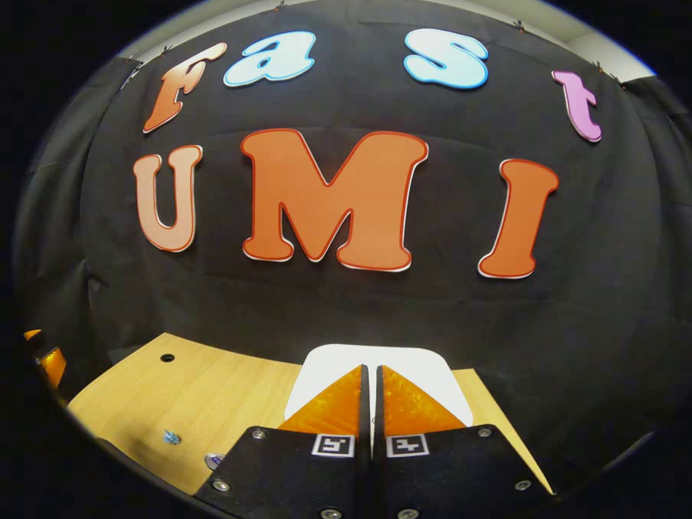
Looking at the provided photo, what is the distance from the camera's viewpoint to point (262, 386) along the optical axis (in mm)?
554

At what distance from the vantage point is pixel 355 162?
0.413 meters

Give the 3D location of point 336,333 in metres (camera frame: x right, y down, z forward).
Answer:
(-0.027, 0.202, 0.571)

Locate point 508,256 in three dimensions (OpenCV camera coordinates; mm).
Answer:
(338, -8, 432)

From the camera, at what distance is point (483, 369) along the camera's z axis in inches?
21.86

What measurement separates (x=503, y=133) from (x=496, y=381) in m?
0.712

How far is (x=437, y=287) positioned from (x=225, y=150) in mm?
564

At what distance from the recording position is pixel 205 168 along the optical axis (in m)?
0.450

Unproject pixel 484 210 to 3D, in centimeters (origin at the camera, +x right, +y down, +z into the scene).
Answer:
(26.6, -11.0, 41.1)

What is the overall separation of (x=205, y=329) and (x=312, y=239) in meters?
0.494

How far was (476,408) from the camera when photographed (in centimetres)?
44.8

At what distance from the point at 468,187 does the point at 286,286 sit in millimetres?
444

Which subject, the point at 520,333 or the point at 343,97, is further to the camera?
the point at 520,333

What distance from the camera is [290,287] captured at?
53.4 cm

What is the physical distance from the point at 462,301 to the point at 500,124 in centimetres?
44.3

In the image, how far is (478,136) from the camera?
14.25 inches

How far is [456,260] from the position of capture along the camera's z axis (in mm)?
457

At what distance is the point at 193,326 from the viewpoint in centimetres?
64.4

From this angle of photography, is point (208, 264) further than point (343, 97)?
Yes

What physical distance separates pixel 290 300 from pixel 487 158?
1.776ft
